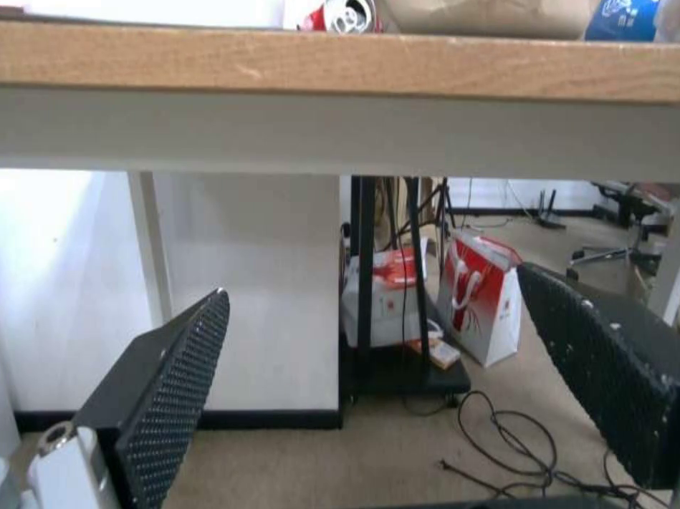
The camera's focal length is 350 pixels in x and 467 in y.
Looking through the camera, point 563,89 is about 0.178 m away.
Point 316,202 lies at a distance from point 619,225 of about 3.197 m.
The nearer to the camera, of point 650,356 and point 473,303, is point 650,356.
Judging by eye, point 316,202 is 0.872 m from the camera.
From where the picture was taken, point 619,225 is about 2.932 m away.
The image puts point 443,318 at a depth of 1.466 m.
